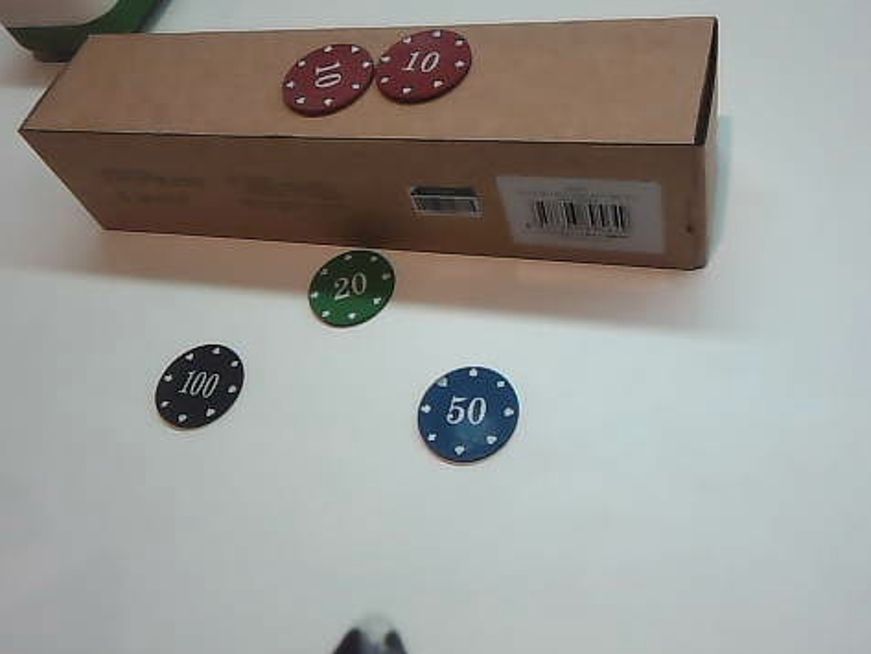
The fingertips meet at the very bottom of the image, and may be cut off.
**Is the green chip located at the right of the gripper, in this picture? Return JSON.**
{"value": false}

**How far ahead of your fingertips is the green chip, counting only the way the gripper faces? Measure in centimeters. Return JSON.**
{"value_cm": 25}

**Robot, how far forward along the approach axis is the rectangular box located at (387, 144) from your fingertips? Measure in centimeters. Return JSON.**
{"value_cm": 23}

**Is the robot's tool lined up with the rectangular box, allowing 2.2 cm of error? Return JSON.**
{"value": false}

